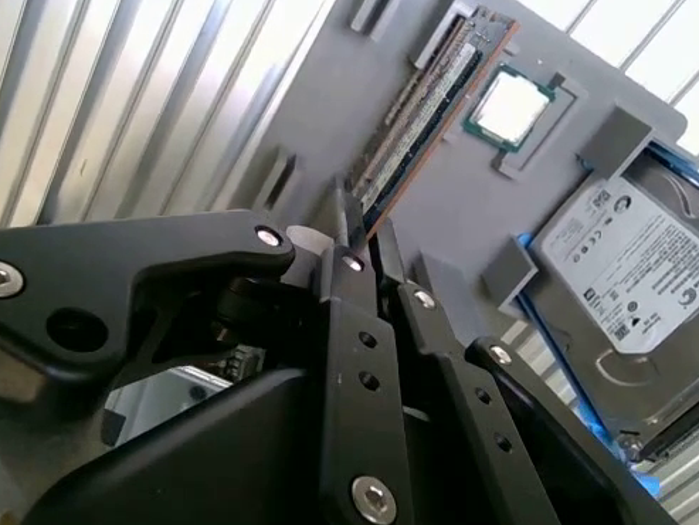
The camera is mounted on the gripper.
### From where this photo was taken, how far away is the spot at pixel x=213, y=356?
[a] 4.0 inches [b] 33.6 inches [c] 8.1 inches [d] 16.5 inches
a

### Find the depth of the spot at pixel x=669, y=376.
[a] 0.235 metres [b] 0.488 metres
a

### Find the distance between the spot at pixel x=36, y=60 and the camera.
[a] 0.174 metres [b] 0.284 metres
b

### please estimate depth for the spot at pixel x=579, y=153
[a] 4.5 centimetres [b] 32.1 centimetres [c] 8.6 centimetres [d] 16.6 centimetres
b

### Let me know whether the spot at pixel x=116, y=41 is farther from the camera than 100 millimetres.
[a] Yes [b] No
a

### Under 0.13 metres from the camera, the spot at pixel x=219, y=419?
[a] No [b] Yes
b

